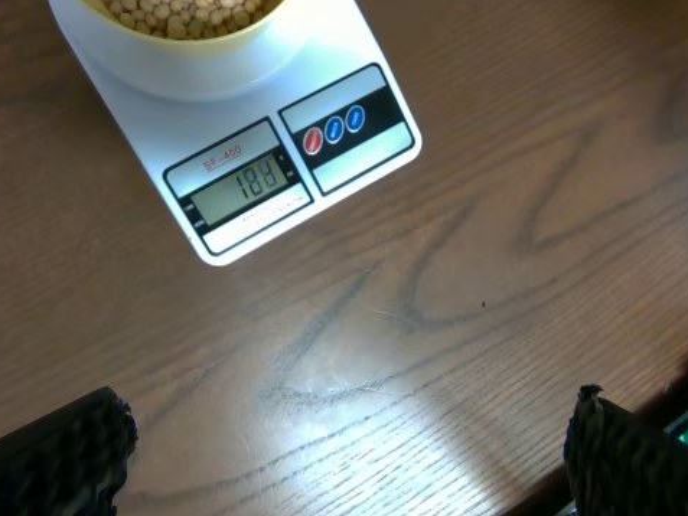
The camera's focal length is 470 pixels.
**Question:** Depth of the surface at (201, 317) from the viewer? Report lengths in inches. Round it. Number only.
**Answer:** 11

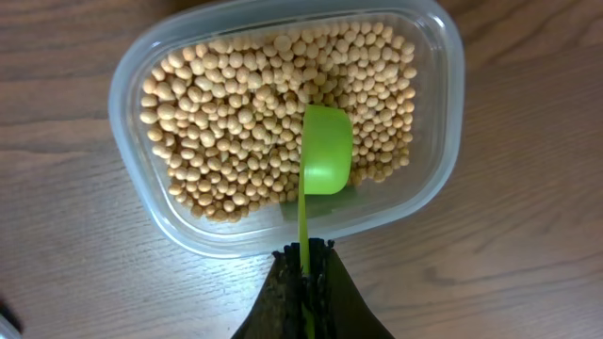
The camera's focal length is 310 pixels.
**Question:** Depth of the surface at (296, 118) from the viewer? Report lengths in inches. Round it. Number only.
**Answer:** 7

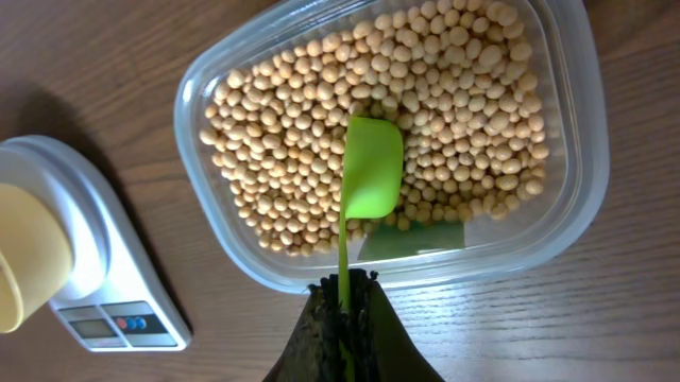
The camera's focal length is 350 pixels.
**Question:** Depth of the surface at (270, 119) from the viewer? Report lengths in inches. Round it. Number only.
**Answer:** 6

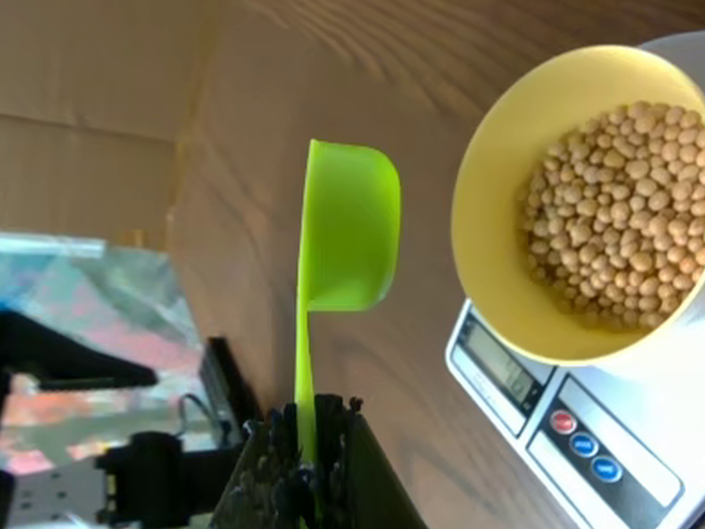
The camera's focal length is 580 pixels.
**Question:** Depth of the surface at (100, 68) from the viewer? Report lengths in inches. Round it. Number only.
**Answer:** 33

